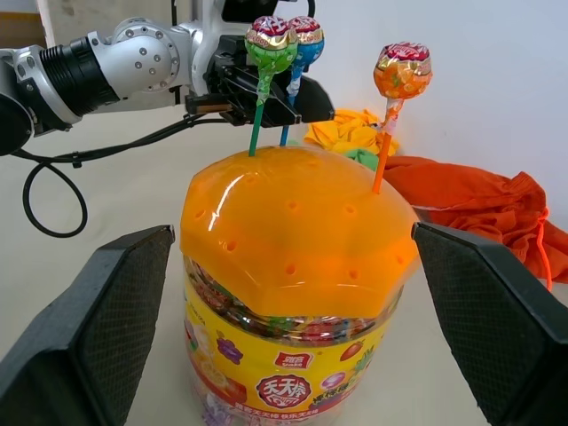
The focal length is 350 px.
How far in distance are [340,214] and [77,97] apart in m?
0.24

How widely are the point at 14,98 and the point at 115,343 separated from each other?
0.917 feet

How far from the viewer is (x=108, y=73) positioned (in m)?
0.28

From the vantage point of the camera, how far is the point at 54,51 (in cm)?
27.5

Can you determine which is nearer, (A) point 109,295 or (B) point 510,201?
(A) point 109,295

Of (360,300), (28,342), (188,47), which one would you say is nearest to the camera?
(28,342)

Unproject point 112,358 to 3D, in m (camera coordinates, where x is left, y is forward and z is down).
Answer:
(0.031, 0.065, 0.028)

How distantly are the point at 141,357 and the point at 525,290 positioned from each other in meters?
0.08

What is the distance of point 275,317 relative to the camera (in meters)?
0.15

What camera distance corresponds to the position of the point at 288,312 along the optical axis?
0.15m

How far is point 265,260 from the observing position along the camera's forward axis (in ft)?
0.52

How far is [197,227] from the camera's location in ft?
0.59

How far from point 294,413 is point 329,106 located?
19.8cm

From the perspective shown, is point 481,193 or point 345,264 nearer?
point 345,264

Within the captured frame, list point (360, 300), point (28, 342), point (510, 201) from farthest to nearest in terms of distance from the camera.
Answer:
point (510, 201) → point (360, 300) → point (28, 342)

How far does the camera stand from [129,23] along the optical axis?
28.8 cm

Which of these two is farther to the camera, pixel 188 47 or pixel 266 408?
pixel 188 47

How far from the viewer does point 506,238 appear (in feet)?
1.60

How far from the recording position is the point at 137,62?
0.29m

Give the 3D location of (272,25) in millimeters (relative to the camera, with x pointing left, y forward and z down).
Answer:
(2, 179, -95)

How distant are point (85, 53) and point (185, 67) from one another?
0.08 meters

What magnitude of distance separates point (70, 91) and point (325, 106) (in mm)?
203

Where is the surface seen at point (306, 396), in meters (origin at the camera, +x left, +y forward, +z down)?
(-0.016, 0.189, 0.101)
